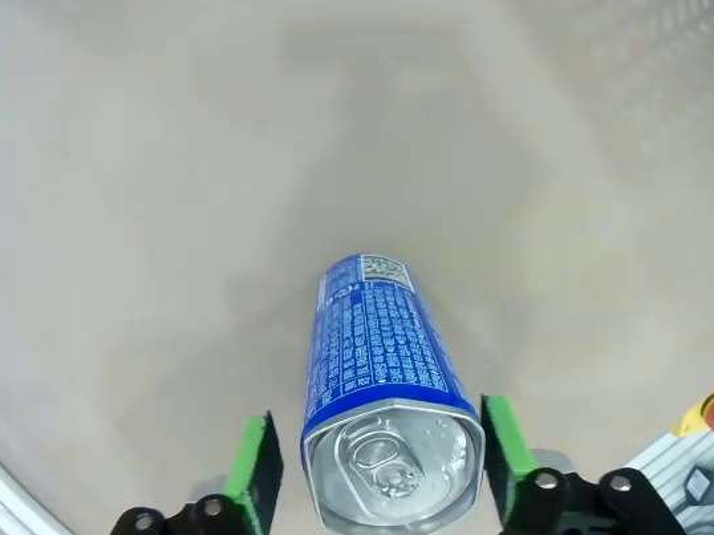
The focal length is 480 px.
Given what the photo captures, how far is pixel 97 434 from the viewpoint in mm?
263

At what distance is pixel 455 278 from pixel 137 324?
6.82 inches

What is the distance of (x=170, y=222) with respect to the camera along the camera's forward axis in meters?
0.229

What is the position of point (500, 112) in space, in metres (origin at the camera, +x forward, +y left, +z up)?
(0.219, -0.070, 0.076)

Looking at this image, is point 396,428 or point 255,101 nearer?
point 396,428

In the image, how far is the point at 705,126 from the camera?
0.222 meters

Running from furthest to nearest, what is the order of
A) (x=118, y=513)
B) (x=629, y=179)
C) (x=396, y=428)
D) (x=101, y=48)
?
(x=118, y=513) → (x=629, y=179) → (x=101, y=48) → (x=396, y=428)

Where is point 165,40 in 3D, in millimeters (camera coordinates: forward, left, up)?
(203, 93, 111)

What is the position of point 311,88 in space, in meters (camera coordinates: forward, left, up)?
(0.214, 0.022, 0.084)

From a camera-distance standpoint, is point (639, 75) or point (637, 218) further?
point (637, 218)

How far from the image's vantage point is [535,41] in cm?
20.9

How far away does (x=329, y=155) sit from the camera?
8.79 inches

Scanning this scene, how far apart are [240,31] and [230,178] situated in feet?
0.235

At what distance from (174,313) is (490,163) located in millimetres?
180

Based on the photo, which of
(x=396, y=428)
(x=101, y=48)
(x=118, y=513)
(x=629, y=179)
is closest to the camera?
(x=396, y=428)

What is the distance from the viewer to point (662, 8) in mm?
202

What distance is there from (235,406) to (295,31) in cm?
20.1

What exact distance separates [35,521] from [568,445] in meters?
0.401

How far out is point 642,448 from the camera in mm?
284

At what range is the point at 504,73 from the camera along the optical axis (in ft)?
0.702

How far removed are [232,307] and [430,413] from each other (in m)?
0.152

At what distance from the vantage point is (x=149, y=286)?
237 mm

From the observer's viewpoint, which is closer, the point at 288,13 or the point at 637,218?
the point at 288,13
